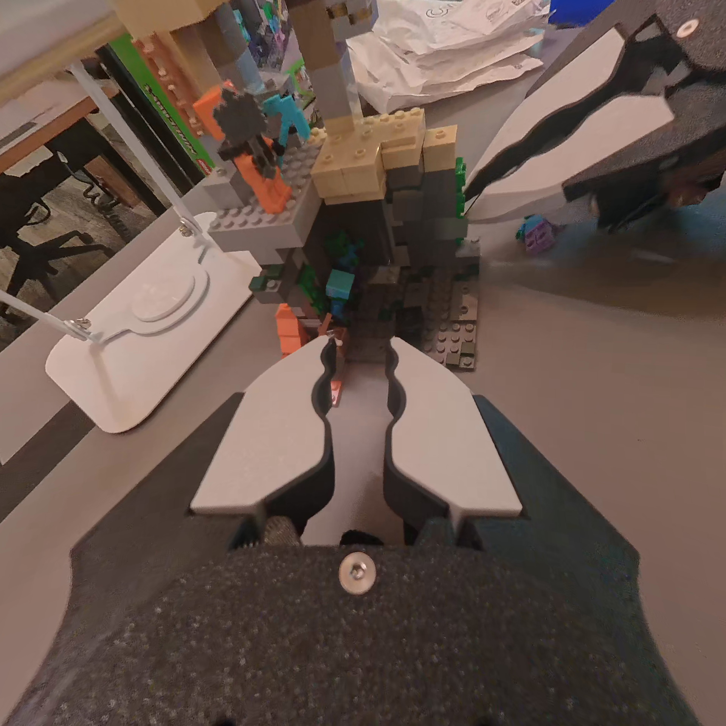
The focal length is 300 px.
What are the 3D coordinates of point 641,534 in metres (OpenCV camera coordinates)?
(0.118, 0.073, 0.129)

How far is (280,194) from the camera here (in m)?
0.136

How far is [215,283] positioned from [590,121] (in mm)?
283

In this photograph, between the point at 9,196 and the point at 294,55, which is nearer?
the point at 294,55

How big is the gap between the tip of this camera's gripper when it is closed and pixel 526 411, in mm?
99

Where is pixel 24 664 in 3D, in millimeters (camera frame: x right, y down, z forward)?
(-184, 163, 165)

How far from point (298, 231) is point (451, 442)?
0.375ft

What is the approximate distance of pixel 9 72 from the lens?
155 mm

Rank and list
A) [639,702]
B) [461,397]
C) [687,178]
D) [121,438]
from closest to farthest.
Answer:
[639,702] → [461,397] → [687,178] → [121,438]

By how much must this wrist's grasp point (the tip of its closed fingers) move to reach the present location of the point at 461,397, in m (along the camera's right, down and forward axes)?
(0.031, 0.020, -0.050)

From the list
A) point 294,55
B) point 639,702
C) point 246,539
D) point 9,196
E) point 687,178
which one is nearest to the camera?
point 639,702

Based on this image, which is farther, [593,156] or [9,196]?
[9,196]

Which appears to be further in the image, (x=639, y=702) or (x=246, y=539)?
(x=246, y=539)

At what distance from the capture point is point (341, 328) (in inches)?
7.90

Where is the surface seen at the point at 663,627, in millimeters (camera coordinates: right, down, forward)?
(113, 100, 115)

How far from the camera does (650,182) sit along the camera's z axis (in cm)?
14.9

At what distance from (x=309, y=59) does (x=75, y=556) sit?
28.4cm

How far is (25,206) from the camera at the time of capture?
118.2 cm

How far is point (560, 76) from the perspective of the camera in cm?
15.7

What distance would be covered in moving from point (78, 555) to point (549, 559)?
231 mm

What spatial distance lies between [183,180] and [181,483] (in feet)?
6.464

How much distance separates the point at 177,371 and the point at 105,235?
2.406m

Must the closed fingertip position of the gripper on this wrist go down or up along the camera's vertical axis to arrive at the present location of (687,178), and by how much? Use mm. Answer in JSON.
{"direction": "up", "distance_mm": 84}

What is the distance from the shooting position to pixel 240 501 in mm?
63

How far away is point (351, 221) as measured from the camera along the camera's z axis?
18.7 centimetres

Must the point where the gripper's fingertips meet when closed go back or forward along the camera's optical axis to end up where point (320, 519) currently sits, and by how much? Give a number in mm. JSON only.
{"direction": "forward", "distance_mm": 21}

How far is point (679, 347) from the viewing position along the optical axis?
0.161m
